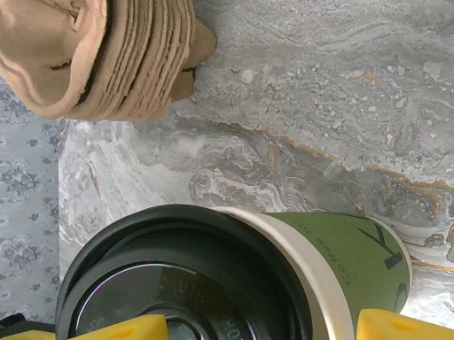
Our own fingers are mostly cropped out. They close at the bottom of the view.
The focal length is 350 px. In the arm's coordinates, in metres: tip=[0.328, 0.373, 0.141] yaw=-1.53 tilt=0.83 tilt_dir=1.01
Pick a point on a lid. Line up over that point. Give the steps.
Lid: pixel (187, 286)
Going straight down, the gripper lands at: (262, 327)
Offset right in the image ≈ -0.016 m
Offset up in the image ≈ 0.012 m
Image right, in the arm's axes = (cos(yaw), sin(yaw)) = (cos(-1.53), sin(-1.53)) = (0.041, -0.999)
Image up, in the arm's axes = (-sin(yaw), cos(yaw)) = (0.999, 0.041)
Move = offset right · image right + offset up · image up = -0.016 · (0.041, -0.999) + 0.012 · (0.999, 0.041) = (0.011, 0.016) m
New position = tip + move = (0.328, 0.373) + (0.011, 0.016) = (0.339, 0.389) m
Length of the move = √(0.011² + 0.016²) = 0.019 m
Lined up to begin with (within 0.02 m)? 0.019 < 0.02, so yes
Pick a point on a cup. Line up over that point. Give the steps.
Cup: pixel (355, 251)
Going straight down, the gripper lands at: (262, 327)
Offset right in the image ≈ -0.002 m
Offset up in the image ≈ 0.013 m
Image right, in the arm's axes = (cos(yaw), sin(yaw)) = (cos(-1.53), sin(-1.53)) = (0.041, -0.999)
Image up, in the arm's axes = (-sin(yaw), cos(yaw)) = (0.999, 0.041)
Move = offset right · image right + offset up · image up = -0.002 · (0.041, -0.999) + 0.013 · (0.999, 0.041) = (0.013, 0.003) m
New position = tip + move = (0.328, 0.373) + (0.013, 0.003) = (0.341, 0.376) m
Length of the move = √(0.013² + 0.003²) = 0.013 m
Lined up to begin with (within 0.02 m)? 0.013 < 0.02, so yes
